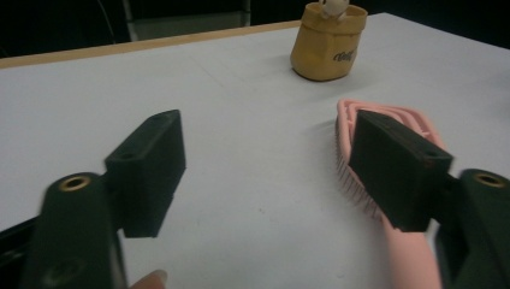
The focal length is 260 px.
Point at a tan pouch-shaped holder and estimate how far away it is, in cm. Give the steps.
Position in the image: (325, 51)
Opposite edges: (316, 79), (334, 17)
Apparent size = √((334 − 316)² + (79 − 17)²) = 65 px
True size ≈ 7.2 cm
Depth = focal length × true size ÷ apparent size = 260 × 7.2 ÷ 65 = 28.8 cm
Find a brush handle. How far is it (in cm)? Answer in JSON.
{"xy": [415, 271], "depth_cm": 13.5}
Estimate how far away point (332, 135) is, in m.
0.25
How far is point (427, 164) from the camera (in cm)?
7.5
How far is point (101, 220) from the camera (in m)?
0.06
